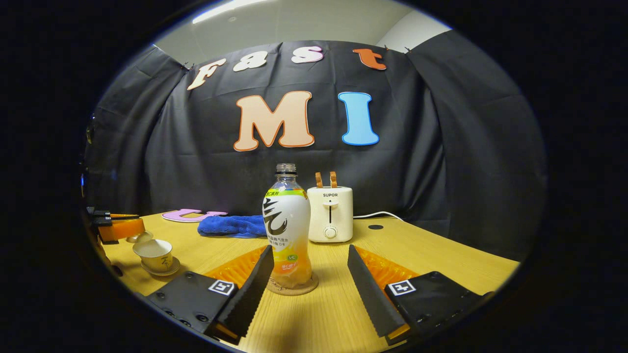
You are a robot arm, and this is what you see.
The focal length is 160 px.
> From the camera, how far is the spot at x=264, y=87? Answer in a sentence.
Looking through the camera, the spot at x=264, y=87 is about 67.4 cm away.
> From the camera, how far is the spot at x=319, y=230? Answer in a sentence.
Looking through the camera, the spot at x=319, y=230 is about 43.1 cm away.
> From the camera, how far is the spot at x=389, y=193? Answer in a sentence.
Looking through the camera, the spot at x=389, y=193 is about 69.2 cm away.
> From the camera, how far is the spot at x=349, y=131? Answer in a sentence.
Looking through the camera, the spot at x=349, y=131 is about 68.6 cm away.
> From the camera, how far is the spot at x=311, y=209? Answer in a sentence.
Looking through the camera, the spot at x=311, y=209 is about 44.2 cm away.
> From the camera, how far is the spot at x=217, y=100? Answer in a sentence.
Looking through the camera, the spot at x=217, y=100 is about 68.5 cm away.
